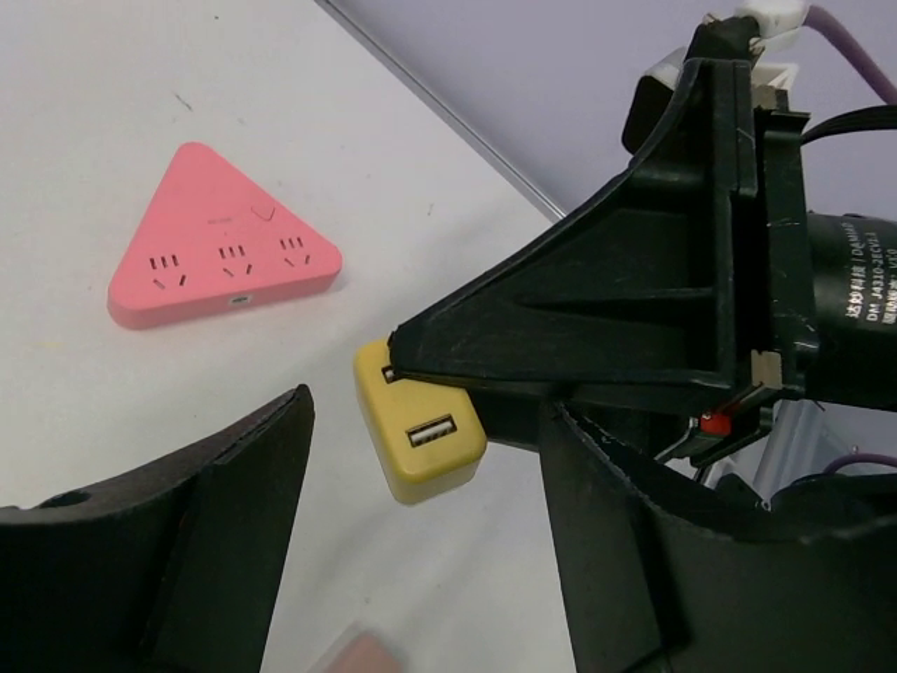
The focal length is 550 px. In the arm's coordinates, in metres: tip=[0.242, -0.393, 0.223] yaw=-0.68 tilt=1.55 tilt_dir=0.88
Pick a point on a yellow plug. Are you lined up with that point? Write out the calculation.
Yellow plug: at (428, 435)
Where the gripper would land if it went straight down: (424, 405)
Offset right in the picture ≈ 0.000 m
Offset up in the picture ≈ -0.011 m
Picture right, in the arm's axes = (cos(yaw), sin(yaw)) = (cos(-0.68), sin(-0.68)) = (0.778, -0.629)
Picture up, in the arm's axes = (-sin(yaw), cos(yaw)) = (0.629, 0.778)
Move = offset right × picture right + offset up × picture up = 0.000 × (0.778, -0.629) + (-0.011) × (0.629, 0.778) = (-0.007, -0.009) m
New position = tip + move = (0.242, -0.393) + (-0.007, -0.009) = (0.235, -0.402) m
Length of the move = √((-0.007)² + (-0.009)²) = 0.011 m
Lined up (within 0.02 m)? 0.011 < 0.02, so yes
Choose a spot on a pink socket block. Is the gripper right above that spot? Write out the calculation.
Pink socket block: at (216, 246)
Where the gripper would land if it went straight down: (424, 405)
Offset right in the picture ≈ -0.088 m
Offset up in the picture ≈ 0.188 m
Picture right, in the arm's axes = (cos(yaw), sin(yaw)) = (cos(-0.68), sin(-0.68)) = (0.778, -0.629)
Picture up, in the arm's axes = (-sin(yaw), cos(yaw)) = (0.629, 0.778)
Move = offset right × picture right + offset up × picture up = -0.088 × (0.778, -0.629) + 0.188 × (0.629, 0.778) = (0.050, 0.202) m
New position = tip + move = (0.242, -0.393) + (0.050, 0.202) = (0.292, -0.191) m
Length of the move = √(0.050² + 0.202²) = 0.208 m
Lined up (within 0.02 m)? 0.208 ≥ 0.02, so no
